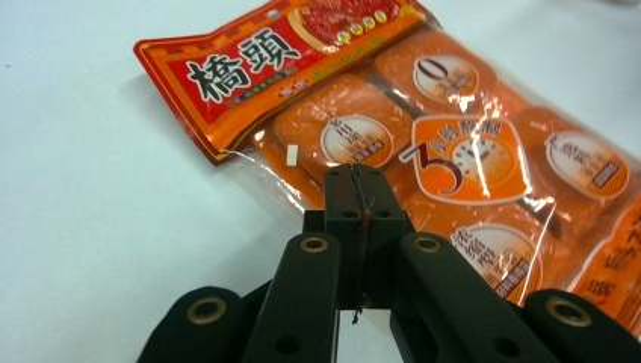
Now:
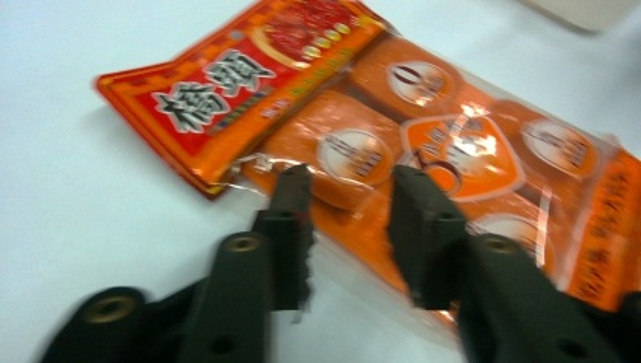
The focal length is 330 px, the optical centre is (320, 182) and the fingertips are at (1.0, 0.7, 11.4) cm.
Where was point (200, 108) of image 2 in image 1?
[224, 80]
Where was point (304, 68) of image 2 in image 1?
[331, 52]
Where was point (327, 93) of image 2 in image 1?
[346, 77]
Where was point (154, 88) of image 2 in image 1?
[187, 57]
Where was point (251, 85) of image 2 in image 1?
[276, 63]
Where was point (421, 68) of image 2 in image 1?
[450, 64]
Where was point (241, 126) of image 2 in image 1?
[257, 101]
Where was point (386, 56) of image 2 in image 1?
[416, 48]
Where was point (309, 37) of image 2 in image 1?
[343, 22]
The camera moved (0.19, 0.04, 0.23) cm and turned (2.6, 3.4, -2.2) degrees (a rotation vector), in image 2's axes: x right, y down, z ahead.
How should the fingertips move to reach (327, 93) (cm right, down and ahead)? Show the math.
Match in image 1: (346, 77)
Lens distortion: small
Without the rotation = (346, 77) rotated by (-2.6, -3.4, 2.2) degrees = (330, 94)
Parallax in x = 330 − 327 = 3 px, too small to triangulate
Depth by eye ≈ 18.7 cm
Right of the camera = (x − centre x) × depth / focal length = (327 − 320) × 18.7 / 330 = 0.4 cm
Down from the camera = (y − centre y) × depth / focal length = (93 − 182) × 18.7 / 330 = -5.0 cm
Offset = (right, down, depth) − fingertips = (0.4, -5.0, 18.7) − (1.0, 0.7, 11.4) = (-0.6, -5.7, 7.3) cm
If I closed now, would that point be between the fingertips? no
